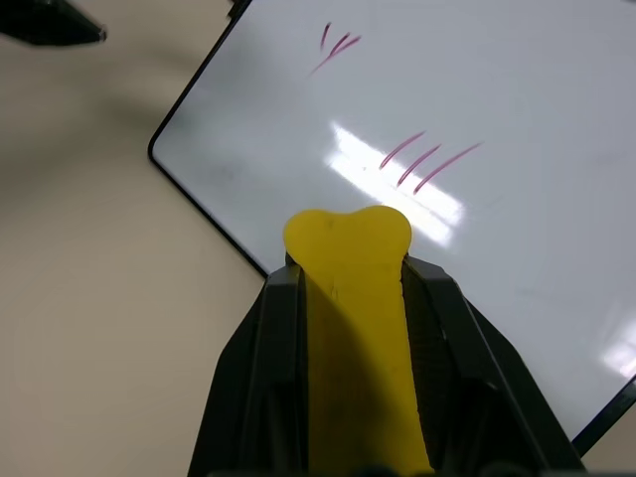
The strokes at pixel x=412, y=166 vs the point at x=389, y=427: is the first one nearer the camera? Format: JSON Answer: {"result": false}
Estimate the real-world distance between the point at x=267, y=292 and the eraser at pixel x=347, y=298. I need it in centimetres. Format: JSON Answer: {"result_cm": 2.2}
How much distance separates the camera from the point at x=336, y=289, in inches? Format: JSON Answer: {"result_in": 3.8}
